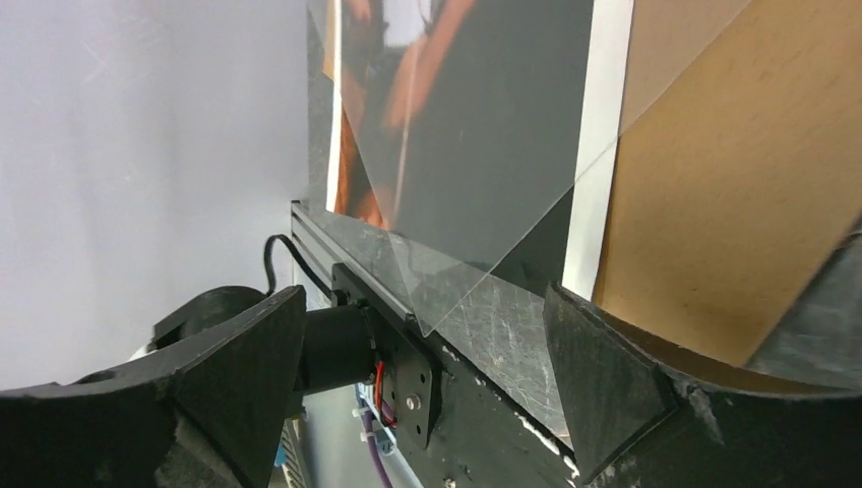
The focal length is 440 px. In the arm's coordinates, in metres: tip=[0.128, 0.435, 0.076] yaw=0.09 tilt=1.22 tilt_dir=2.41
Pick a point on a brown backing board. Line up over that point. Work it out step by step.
Brown backing board: at (737, 195)
Going straight down, the gripper lands at: (564, 276)
Gap right in the image ≈ 0.063 m
Gap up in the image ≈ 0.033 m
Image right, in the arm's axes = (cos(yaw), sin(yaw)) = (cos(0.09), sin(0.09)) = (0.996, 0.090)
Image up, in the arm's axes = (-sin(yaw), cos(yaw)) = (-0.090, 0.996)
Move = gap right × image right + gap up × image up = 0.063 × (0.996, 0.090) + 0.033 × (-0.090, 0.996) = (0.060, 0.039) m
Goal = tip + move = (0.128, 0.435) + (0.060, 0.039) = (0.188, 0.474) m
Distance to move = √(0.060² + 0.039²) = 0.072 m
Already lined up (within 0.02 m)? 0.072 ≥ 0.02, so no
